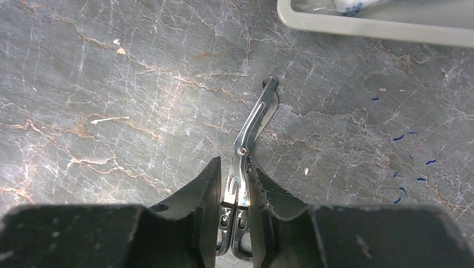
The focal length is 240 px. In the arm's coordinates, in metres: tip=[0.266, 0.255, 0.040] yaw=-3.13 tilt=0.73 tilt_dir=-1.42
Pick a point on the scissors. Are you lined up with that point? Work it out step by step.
Scissors: pixel (234, 204)
Where the gripper would land if lowered vertically: (238, 150)
Offset right in the image: about -0.003 m
Offset up in the image: about -0.043 m
Image right, in the arm's axes = (cos(yaw), sin(yaw)) = (cos(-3.13), sin(-3.13)) = (-1.000, -0.012)
Image up, in the arm's axes = (-sin(yaw), cos(yaw)) = (0.012, -1.000)
Move = offset right * image right + offset up * image up = -0.003 * (-1.000, -0.012) + (-0.043) * (0.012, -1.000) = (0.002, 0.043) m
Target = tip + move = (0.266, 0.255) + (0.002, 0.043) = (0.268, 0.298) m
Length of the move = sqrt(0.002^2 + 0.043^2) = 0.043 m
Lined up (within 0.02 m)? 0.043 >= 0.02, so no
